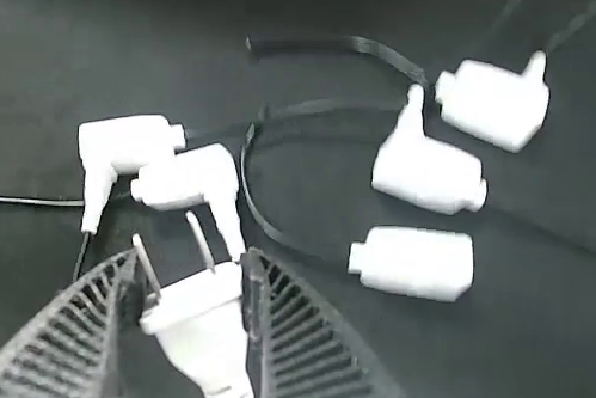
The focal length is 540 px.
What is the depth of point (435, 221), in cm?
29.2
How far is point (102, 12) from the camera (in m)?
0.35
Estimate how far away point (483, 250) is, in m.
0.29
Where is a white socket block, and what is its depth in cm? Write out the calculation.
Position in the image: (418, 263)
Opposite edges: (408, 294), (415, 228)
Size in the image = √((415 − 408)² + (294 − 228)²) = 66 px
Real size ≈ 3.3 cm
Distance = focal length × real size ÷ size in the image = 540 × 3.3 ÷ 66 = 27.0 cm
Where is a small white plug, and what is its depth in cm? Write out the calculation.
Position in the image: (495, 103)
Opposite edges: (489, 63), (499, 146)
Size in the image = √((499 − 489)² + (146 − 63)²) = 84 px
Real size ≈ 4.6 cm
Distance = focal length × real size ÷ size in the image = 540 × 4.6 ÷ 84 = 29.6 cm
